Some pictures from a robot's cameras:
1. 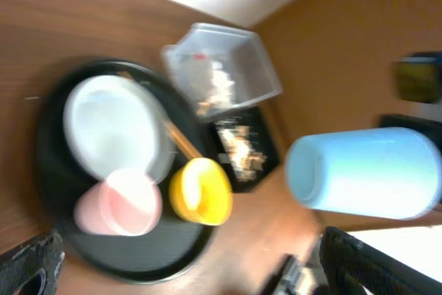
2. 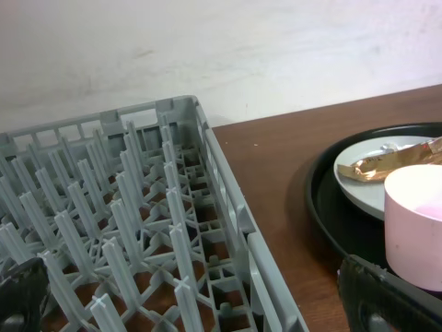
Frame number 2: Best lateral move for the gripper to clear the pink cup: left.
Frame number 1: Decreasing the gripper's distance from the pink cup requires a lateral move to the left.
